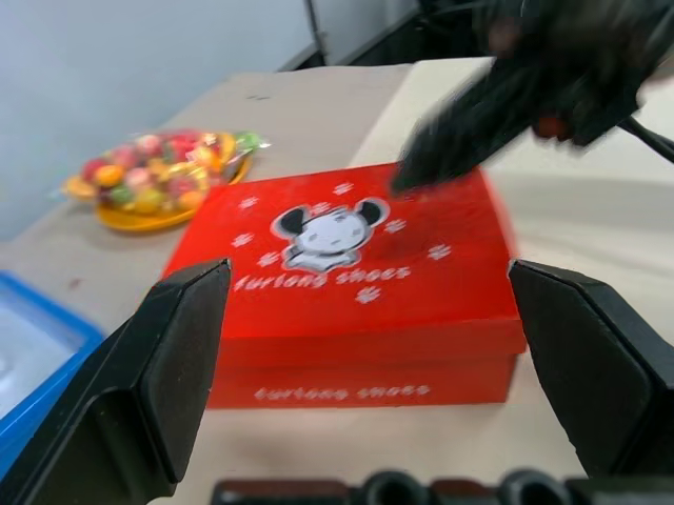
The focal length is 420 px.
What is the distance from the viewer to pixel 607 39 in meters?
0.138

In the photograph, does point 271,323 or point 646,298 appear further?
point 646,298

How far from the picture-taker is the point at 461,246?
216mm

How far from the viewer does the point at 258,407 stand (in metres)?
0.261

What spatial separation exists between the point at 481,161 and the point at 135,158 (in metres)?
0.424

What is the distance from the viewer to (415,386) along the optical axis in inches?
8.79

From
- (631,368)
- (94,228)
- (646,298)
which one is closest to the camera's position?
(631,368)

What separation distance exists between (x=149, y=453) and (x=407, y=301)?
147 mm

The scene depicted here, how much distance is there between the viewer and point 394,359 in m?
0.204

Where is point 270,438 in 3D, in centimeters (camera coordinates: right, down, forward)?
(-3.8, 11.0, 24.6)

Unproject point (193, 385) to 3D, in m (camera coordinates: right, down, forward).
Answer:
(-0.026, 0.024, 0.075)

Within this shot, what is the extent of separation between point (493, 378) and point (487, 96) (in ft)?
0.448

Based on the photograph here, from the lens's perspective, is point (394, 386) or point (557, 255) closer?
point (394, 386)

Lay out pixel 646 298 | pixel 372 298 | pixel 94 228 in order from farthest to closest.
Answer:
pixel 94 228 > pixel 646 298 > pixel 372 298

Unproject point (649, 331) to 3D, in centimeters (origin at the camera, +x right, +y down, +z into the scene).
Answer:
(5.1, 1.3, 6.5)

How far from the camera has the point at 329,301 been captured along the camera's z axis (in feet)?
0.684

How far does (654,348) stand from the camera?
0.062 metres

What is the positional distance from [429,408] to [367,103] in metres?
0.464

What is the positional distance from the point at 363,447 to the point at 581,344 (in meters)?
0.182

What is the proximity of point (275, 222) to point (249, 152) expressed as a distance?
0.245 m

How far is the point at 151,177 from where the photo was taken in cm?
46.1

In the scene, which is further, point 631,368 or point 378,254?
point 378,254

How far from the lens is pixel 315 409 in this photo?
0.253 metres
